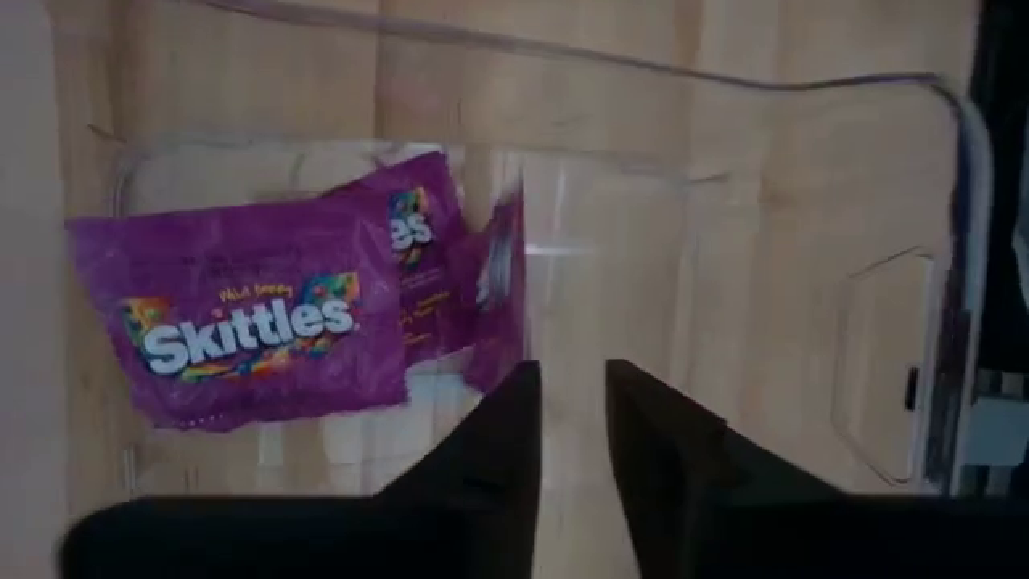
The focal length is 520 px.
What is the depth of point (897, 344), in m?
0.304
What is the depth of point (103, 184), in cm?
16.0
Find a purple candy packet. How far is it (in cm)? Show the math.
Position in the image: (487, 258)
Opposite edges: (461, 290), (524, 288)
Size in pixels = √((524 − 461)² + (290 − 288)²) = 63 px
Actual size ≈ 2.1 cm
Depth = focal length × actual size ÷ size in pixels = 520 × 2.1 ÷ 63 = 17.3 cm
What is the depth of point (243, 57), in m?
0.170
